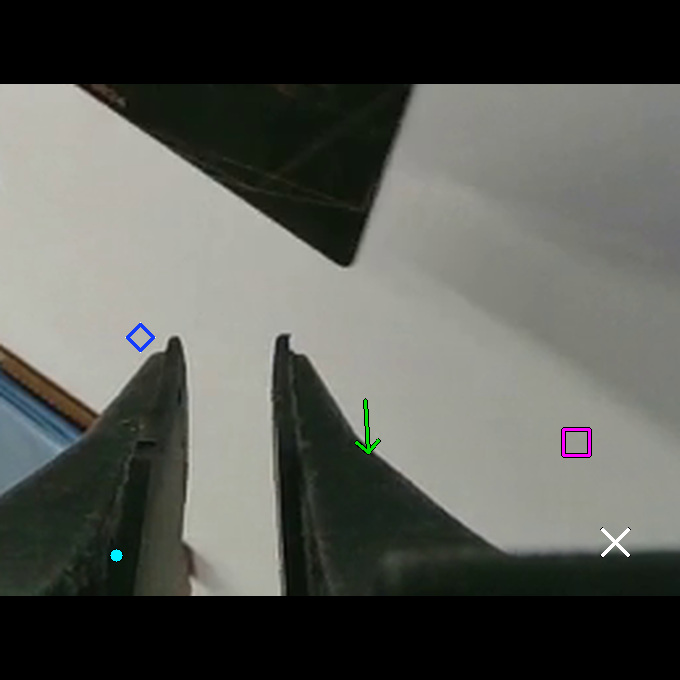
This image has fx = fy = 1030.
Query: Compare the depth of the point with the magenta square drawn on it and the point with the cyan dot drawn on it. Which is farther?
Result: Looks like the point with the magenta square drawn on it.
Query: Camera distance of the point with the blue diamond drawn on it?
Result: Looks like 25.7 centimeters.
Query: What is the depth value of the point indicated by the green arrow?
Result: Around 10.5 centimeters.
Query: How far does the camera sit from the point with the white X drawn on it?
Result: 19.6 centimeters from the camera.
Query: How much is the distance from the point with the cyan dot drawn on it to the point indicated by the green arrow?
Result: Roughly 3.3 centimeters in a straight line.
